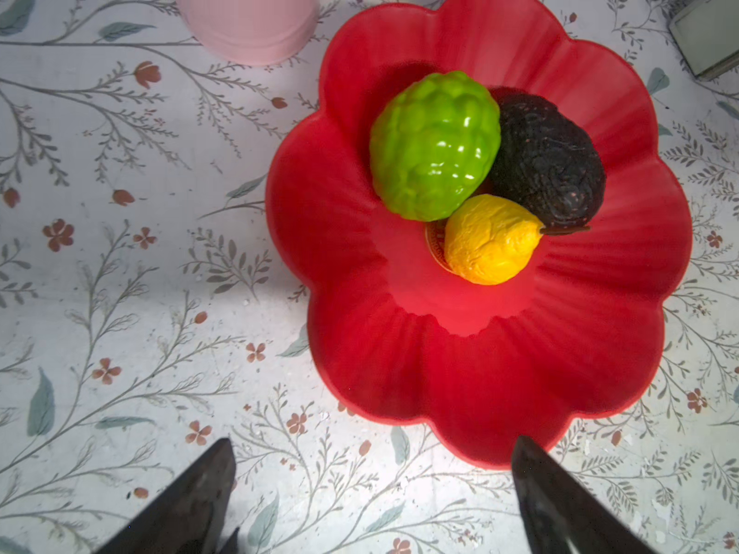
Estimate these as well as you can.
From the camera, how far is the red bowl at (456, 374)? 199 mm.
Give me the range from the camera to the point at (312, 268). 162 mm.
Which is the closer of the two, the green ball at (432, 143) or the point at (666, 55)? The green ball at (432, 143).
